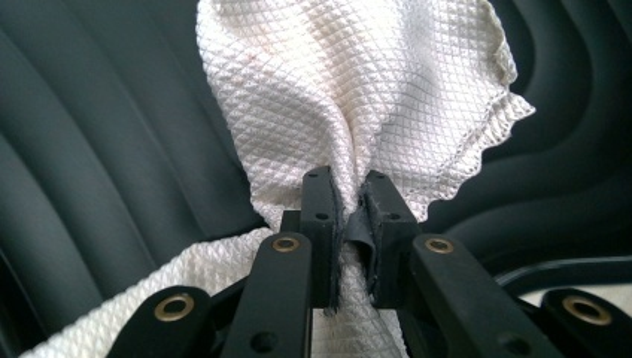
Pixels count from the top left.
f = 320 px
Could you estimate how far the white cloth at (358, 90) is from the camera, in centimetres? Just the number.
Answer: 10.2
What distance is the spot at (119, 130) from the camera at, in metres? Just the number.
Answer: 0.161
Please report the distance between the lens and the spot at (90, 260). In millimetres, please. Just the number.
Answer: 154
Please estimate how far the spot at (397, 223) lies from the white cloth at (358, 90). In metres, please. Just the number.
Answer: 0.046
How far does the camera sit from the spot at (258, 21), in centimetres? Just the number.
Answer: 10.9
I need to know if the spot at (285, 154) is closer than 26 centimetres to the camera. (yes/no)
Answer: Yes
